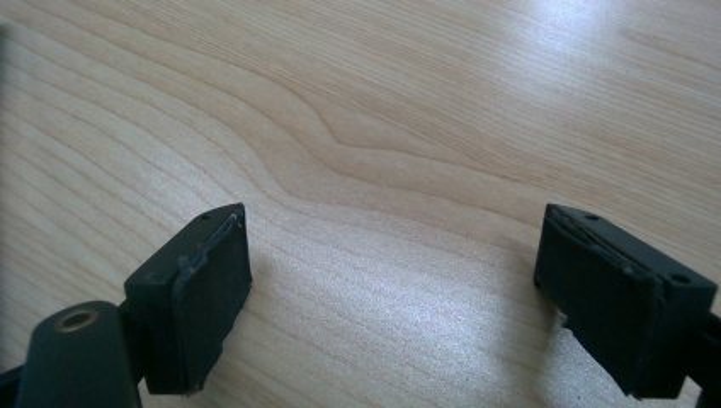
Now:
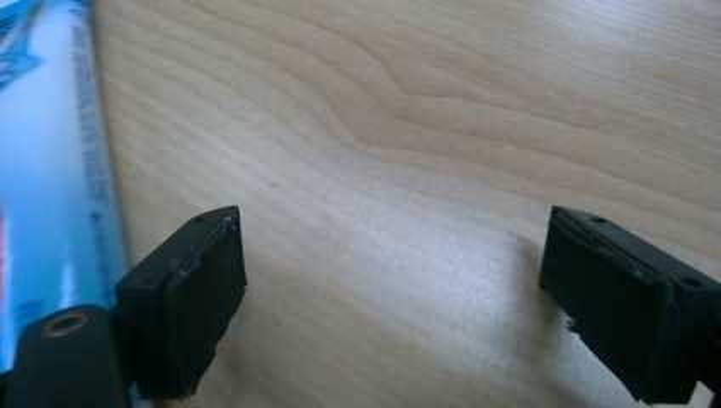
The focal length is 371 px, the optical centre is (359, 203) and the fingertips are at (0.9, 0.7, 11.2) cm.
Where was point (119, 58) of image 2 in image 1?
[25, 97]
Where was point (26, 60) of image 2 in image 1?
out of view
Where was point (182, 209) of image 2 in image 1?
[76, 272]
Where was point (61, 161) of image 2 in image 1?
out of view
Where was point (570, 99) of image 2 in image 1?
[506, 153]
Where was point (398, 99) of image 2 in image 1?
[332, 150]
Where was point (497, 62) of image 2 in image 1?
[434, 114]
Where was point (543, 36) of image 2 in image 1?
[479, 90]
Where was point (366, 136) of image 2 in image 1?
[295, 190]
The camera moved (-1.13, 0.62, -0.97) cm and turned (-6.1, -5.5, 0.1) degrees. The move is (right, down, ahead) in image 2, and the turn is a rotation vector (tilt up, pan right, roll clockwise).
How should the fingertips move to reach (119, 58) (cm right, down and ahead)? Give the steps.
In image 1: (25, 97)
Lens distortion: small
With the camera's turn undone = (25, 97) rotated by (6.1, 5.5, -0.1) degrees = (74, 63)
Parallax in x = 74 - 119 = -45 px
Pixels from centre = 74 - 359 = -285 px
Depth = (focal length * move right - pixels from centre * move ahead) / parallax = (371 * (-1.13) - (-285) * (-0.97)) / (-45) = (-419.23 - 276.45) / (-45) = -695.68 / (-45) = 15.5 cm
Right of the camera: about -10.2 cm
Down from the camera: about -6.1 cm
Offset = (right, down, depth) - fingertips = (-10.2, -6.1, 15.5) - (0.9, 0.7, 11.2) = (-11.1, -6.8, 4.3) cm
Between the fingers? no
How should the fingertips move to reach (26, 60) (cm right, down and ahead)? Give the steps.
In image 1: out of view, so can't triangulate
Depth: about 12.1 cm
Right of the camera = (x - centre x) * depth / focal length = (26 - 359) * 12.1 / 371 = -10.9 cm
Down from the camera = (y - centre y) * depth / focal length = (60 - 203) * 12.1 / 371 = -4.7 cm
Offset = (right, down, depth) - fingertips = (-10.9, -4.7, 12.1) - (0.9, 0.7, 11.2) = (-11.8, -5.4, 0.9) cm
Between the fingers? no
